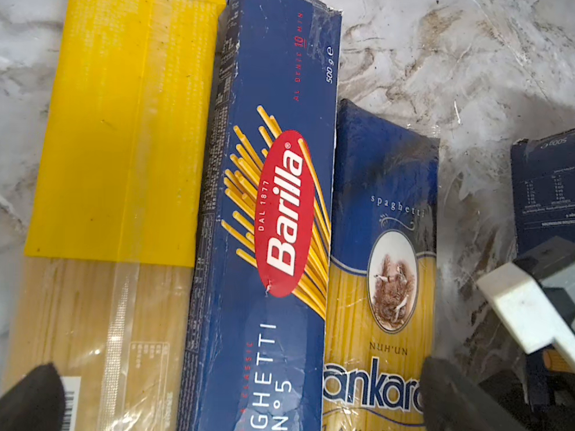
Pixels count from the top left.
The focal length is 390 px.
Query: To aim at the spaghetti box at pixel (248, 412), where should the TCP go, across and up or down, in centimeters?
Result: Jog 0.2 centimeters to the right and 9.2 centimeters down.
Query: If the end effector travels 3 centimeters straight along where it's pointed, does it stop short of the spaghetti box at pixel (248, 412)? Return a boolean.
Result: True
